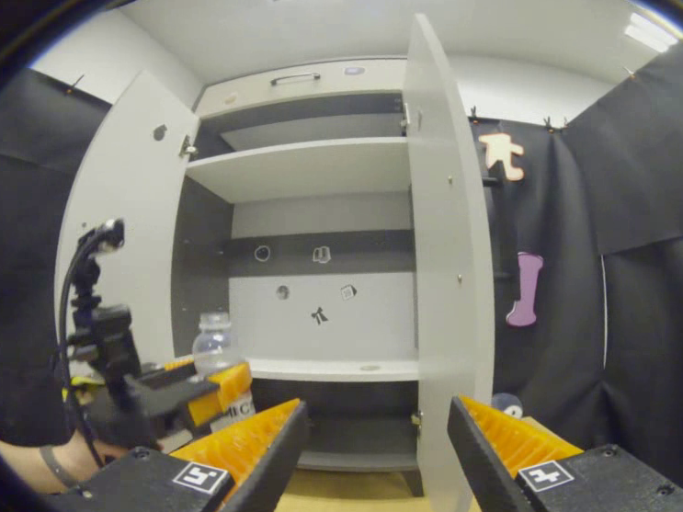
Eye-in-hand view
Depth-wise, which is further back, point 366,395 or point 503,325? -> Point 503,325 is further away.
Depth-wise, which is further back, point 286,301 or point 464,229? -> Point 286,301 is further away.
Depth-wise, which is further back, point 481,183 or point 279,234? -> Point 279,234 is further away.
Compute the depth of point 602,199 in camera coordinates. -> 754 millimetres from the camera.
